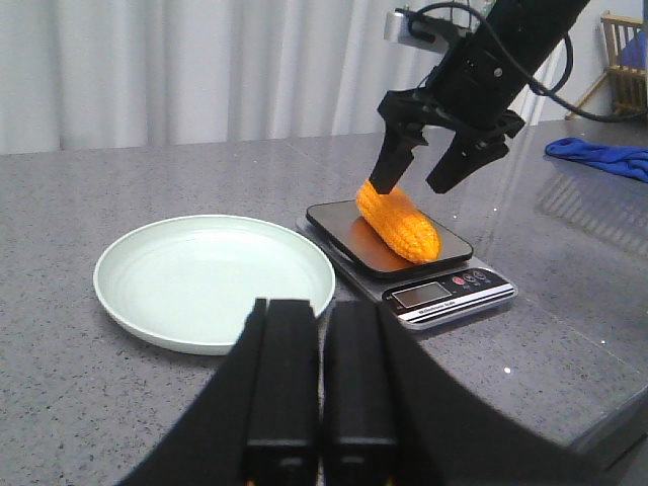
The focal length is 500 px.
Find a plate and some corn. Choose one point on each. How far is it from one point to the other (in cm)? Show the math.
Plate: pixel (180, 280), depth ≈ 43.8 cm
Corn: pixel (392, 215), depth ≈ 48.1 cm
Gap across the image ≈ 20.1 cm
Depth gap = 48.1 - 43.8 = 4.3 cm
Distance = √(gap across the image² + depth gap²) = √(20.1² + 4.3²) = 20.6 cm
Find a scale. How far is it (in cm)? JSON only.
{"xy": [447, 289], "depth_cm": 45.5}
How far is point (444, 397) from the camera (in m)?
0.075
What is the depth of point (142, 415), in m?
0.313
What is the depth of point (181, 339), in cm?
33.9
